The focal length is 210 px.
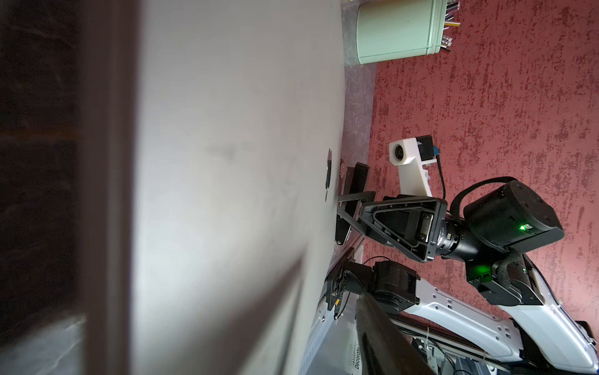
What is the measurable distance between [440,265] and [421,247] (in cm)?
60.5

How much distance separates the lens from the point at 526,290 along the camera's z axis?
0.873ft

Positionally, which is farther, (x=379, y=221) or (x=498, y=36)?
(x=498, y=36)

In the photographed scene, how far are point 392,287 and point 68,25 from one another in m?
0.486

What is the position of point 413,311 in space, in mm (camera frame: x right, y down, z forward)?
(221, 222, 399)

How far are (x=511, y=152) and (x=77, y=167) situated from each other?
865mm

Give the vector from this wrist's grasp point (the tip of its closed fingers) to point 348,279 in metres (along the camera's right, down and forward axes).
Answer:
(0.115, 0.143, 0.373)

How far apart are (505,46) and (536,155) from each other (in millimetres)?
296

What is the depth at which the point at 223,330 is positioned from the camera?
0.146 metres

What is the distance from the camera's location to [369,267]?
18.77 inches

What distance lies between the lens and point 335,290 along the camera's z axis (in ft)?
1.430

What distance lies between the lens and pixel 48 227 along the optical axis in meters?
0.082

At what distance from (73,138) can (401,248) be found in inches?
10.37

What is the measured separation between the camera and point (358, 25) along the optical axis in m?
0.436

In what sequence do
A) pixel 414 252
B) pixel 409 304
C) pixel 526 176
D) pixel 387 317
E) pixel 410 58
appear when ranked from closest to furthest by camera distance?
pixel 387 317 < pixel 414 252 < pixel 409 304 < pixel 526 176 < pixel 410 58

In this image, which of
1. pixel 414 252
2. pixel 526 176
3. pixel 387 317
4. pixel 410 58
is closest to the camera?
pixel 387 317

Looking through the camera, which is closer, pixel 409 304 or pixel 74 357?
pixel 74 357

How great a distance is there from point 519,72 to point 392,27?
1.506ft

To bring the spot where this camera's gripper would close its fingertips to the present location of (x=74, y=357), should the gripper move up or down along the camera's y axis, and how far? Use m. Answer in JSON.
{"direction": "down", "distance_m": 0.020}

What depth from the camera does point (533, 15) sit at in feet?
1.844

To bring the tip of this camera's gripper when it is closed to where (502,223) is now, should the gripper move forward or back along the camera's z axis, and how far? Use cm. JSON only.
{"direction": "forward", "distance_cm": 14.1}

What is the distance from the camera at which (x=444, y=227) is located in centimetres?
26.6

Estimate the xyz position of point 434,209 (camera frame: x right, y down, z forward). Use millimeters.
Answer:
(145, 23, 223)

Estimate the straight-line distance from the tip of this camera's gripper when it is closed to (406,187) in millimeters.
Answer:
258

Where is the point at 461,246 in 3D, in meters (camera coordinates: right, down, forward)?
(0.210, 0.072, 0.269)

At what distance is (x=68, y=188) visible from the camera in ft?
0.282

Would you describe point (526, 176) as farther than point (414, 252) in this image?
Yes
